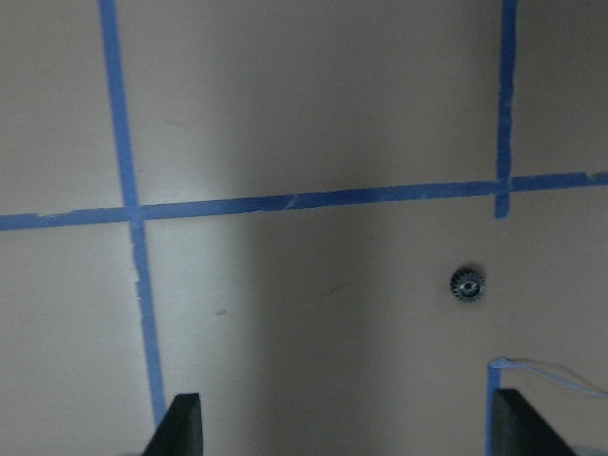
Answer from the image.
How far apart are the surface at x=191, y=55 and the surface at x=429, y=26 in real space, point to point?

About 14.8 cm.

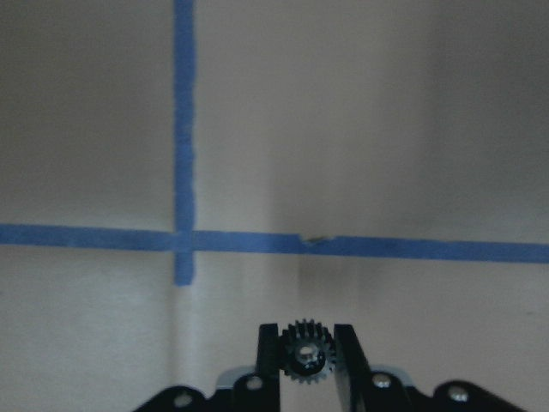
How far apart are the surface at x=56, y=28 and the surface at x=339, y=218 in real space, point to point?

About 15.3 cm.

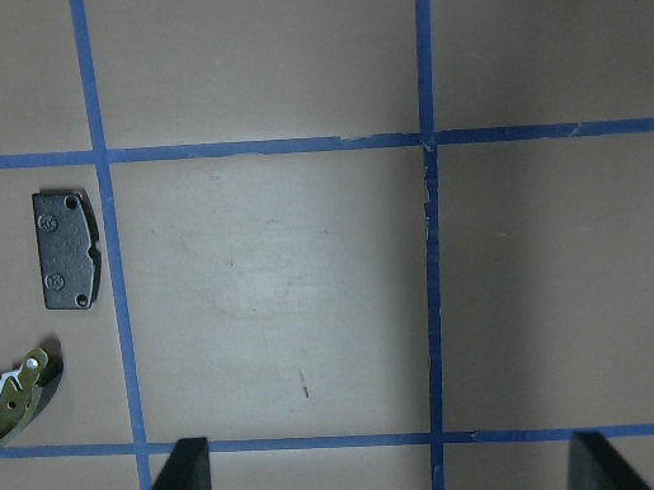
How far apart are the surface at x=441, y=389 and the surface at x=567, y=331 in real space, point to point?

About 10.6 cm.

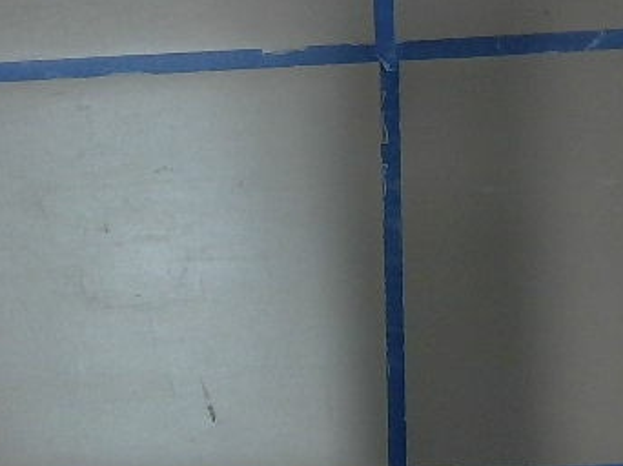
How far apart are the surface at x=102, y=354 and the surface at x=348, y=388 in real space, point to point?

About 13.7 cm.

